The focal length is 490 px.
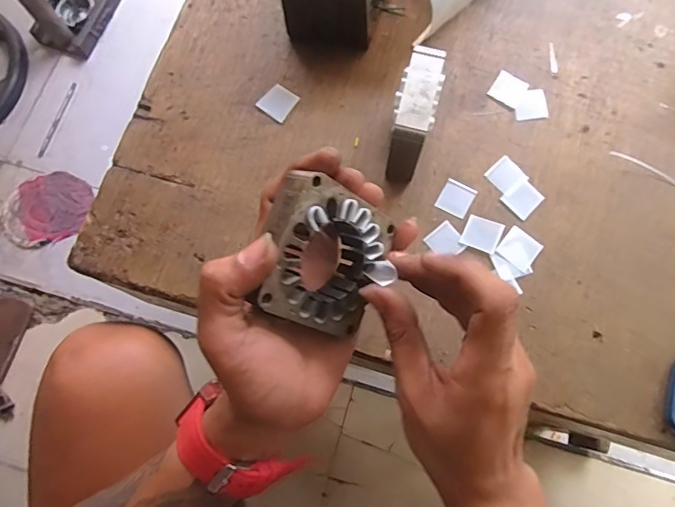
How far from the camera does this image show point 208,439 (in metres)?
0.276

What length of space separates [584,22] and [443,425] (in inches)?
15.16

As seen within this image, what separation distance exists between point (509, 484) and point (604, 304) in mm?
172

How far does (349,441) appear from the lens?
790 millimetres

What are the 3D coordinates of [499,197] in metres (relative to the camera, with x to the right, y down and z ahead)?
(0.131, -0.045, 0.390)

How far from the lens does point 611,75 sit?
416 millimetres

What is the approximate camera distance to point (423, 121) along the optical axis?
327 mm

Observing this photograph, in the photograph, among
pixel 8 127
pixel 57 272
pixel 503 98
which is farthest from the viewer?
pixel 8 127

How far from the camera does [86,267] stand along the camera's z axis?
0.390 meters

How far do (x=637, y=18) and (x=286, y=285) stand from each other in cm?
41.4

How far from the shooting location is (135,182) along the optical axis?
1.327ft

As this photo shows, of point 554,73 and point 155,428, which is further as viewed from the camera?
point 554,73

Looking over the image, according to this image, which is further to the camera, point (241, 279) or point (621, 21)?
point (621, 21)

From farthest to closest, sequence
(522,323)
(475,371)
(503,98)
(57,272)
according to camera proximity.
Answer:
(57,272) > (503,98) > (522,323) > (475,371)

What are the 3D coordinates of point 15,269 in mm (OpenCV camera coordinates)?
(-695, 35, 1077)

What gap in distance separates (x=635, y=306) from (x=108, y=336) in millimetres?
403

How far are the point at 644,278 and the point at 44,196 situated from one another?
119.1cm

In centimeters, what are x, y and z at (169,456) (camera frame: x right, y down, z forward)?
(-9.9, 12.0, 29.2)

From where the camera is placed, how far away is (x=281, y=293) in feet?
0.805

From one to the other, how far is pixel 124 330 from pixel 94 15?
113.0cm

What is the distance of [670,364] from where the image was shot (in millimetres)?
348

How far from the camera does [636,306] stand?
36.2 centimetres

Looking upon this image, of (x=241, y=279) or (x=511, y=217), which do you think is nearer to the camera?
(x=241, y=279)
